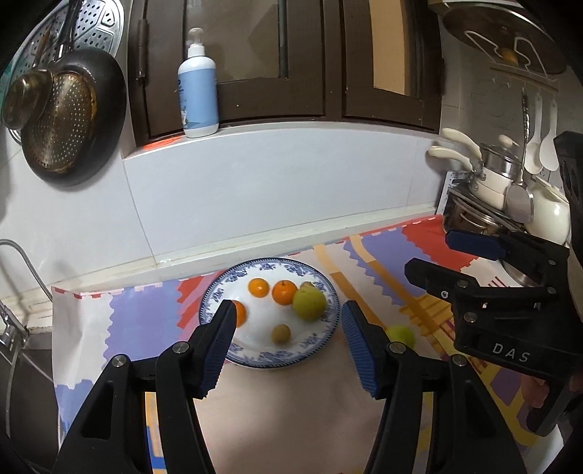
viewer distance to pixel column 385, row 78:
37.6 centimeters
range to pixel column 137, row 182:
28.5 centimeters
nearer the camera, pixel column 397, row 75 or pixel column 431, row 197:
pixel column 397, row 75
pixel column 380, row 171 or pixel column 119, row 338 in front:
pixel column 119, row 338
distance from camera to pixel column 258, row 234:
41.9 centimeters
true distance pixel column 380, row 171 to pixel column 385, row 78:
24.0 centimeters
